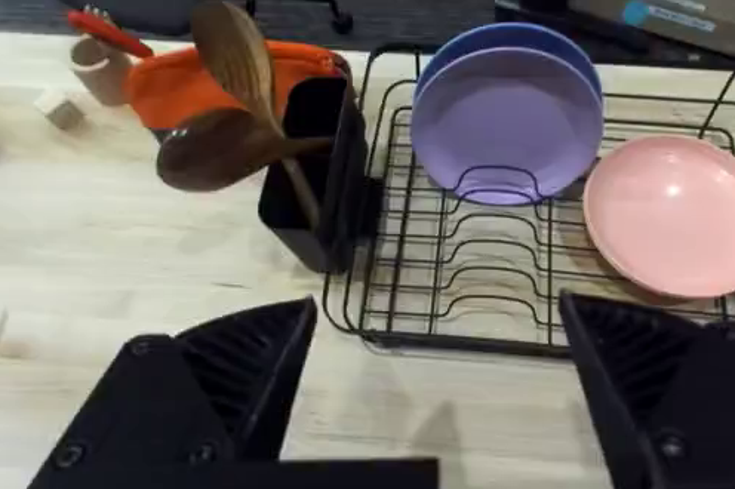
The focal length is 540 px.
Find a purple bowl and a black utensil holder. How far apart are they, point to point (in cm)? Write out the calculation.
Purple bowl: pixel (507, 122), depth ≈ 50.5 cm
Black utensil holder: pixel (323, 114), depth ≈ 51.3 cm
Gap in the image plane ≈ 17.3 cm
Depth gap = 51.3 - 50.5 = 0.8 cm
Distance = √(gap in the image plane² + depth gap²) = √(17.3² + 0.8²) = 17.3 cm
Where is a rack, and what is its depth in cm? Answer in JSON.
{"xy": [458, 276], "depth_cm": 53.2}
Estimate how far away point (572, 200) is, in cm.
56.2
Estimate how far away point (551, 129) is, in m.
0.505
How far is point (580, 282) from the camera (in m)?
0.524
